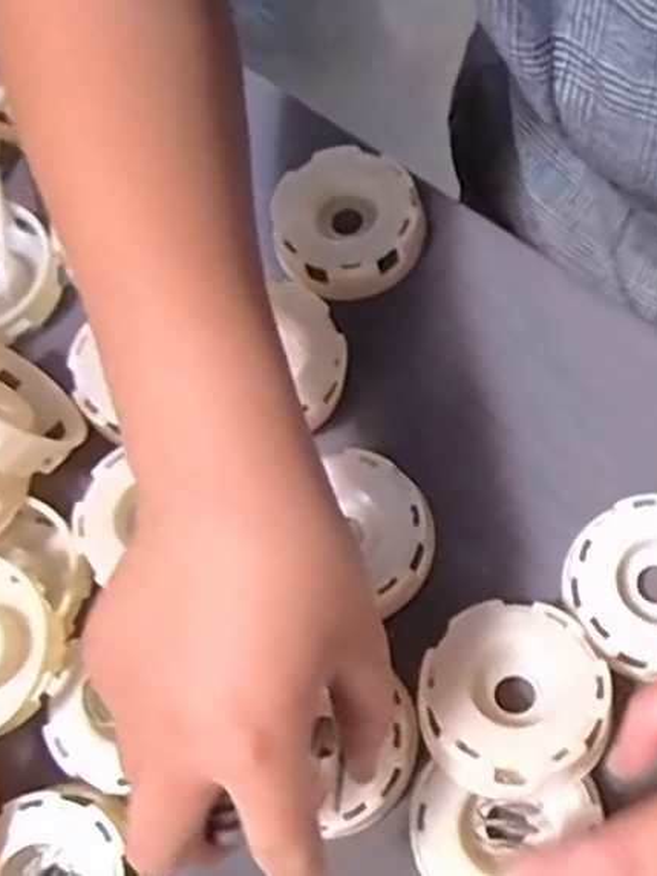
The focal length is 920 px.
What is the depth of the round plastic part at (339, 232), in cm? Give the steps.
Edges: (269, 217), (426, 217)
Physical size ≈ 7.0 cm
Apparent size = 426 - 269 = 157 px
Distance from the camera = focal length · physical size / apparent size = 920 · 7.0 / 157 = 41.0 cm
